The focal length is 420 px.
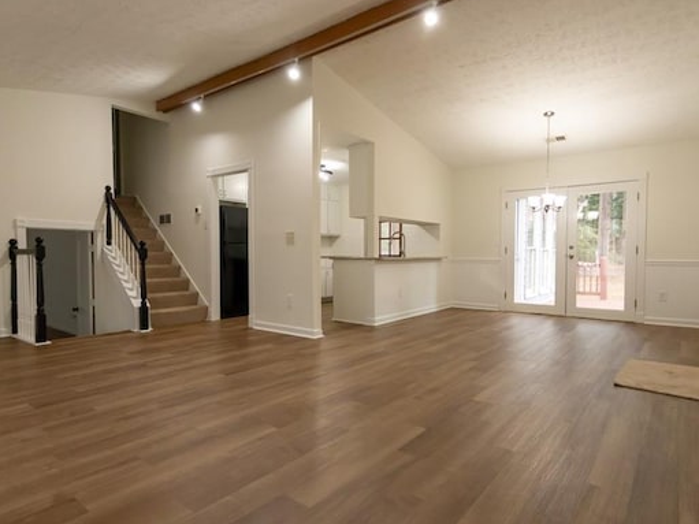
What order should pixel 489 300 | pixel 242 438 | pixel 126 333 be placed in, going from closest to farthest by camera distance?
pixel 242 438 → pixel 126 333 → pixel 489 300

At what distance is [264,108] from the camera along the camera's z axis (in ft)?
17.5

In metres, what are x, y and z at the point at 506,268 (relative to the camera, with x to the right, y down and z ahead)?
(2.77, 0.12, 7.33)

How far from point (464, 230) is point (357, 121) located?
3344 millimetres

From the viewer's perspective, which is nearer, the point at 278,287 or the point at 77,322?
the point at 278,287

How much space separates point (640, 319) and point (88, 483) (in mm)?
7003

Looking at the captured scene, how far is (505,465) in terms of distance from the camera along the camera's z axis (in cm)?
189

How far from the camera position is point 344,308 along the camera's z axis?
615 centimetres

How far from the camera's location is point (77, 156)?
5688mm

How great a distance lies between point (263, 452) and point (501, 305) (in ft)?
20.4

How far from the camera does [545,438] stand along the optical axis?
2.18 m

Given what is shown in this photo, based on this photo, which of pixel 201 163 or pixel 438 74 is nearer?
pixel 438 74

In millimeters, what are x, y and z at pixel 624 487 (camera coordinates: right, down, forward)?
(1139, 935, 1707)

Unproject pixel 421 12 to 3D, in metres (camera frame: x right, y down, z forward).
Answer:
(0.66, -2.26, 3.82)

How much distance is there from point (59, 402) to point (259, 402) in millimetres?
1298

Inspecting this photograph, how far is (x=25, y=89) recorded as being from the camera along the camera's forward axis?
16.9 ft

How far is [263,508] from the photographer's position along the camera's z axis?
155 cm

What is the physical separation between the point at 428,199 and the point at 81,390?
18.7ft

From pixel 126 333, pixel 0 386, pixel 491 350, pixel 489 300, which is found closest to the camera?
pixel 0 386

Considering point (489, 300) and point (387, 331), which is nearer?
point (387, 331)

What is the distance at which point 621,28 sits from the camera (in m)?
3.79

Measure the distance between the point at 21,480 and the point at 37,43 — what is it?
428 centimetres

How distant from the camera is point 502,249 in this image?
7.36 metres
